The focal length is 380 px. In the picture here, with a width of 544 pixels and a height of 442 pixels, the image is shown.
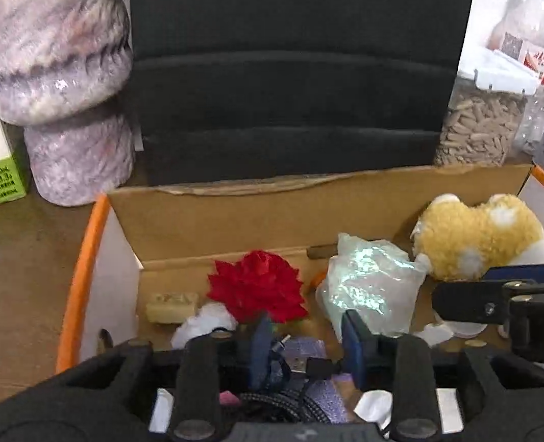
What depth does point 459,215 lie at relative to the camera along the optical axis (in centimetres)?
23.7

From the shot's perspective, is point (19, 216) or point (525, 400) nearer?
point (525, 400)

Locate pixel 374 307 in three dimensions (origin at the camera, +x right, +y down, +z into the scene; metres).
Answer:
(0.052, 0.045, 0.188)

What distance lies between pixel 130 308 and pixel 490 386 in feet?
0.694

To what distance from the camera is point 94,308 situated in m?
0.175

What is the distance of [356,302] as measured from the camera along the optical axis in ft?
0.625

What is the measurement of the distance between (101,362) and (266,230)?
0.181 meters

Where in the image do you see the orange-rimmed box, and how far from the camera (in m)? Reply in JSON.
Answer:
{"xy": [80, 271], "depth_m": 0.173}

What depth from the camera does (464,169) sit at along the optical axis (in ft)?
0.824

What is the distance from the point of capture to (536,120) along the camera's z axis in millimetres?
372

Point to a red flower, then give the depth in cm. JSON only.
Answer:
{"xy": [256, 289], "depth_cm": 21.3}

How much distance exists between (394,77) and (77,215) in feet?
0.977

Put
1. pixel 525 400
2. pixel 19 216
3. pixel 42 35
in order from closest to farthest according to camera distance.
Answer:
pixel 525 400, pixel 42 35, pixel 19 216

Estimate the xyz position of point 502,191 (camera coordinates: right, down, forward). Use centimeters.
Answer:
(18.4, -2.4, 26.4)

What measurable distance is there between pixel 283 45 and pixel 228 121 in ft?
0.243

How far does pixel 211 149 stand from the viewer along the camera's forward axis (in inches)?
12.00

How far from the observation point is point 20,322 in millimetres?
228

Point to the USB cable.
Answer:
(305, 365)

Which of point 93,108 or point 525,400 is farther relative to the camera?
point 93,108

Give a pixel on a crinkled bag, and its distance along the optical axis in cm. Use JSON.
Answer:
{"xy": [371, 286], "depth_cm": 18.8}

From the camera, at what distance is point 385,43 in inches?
10.16
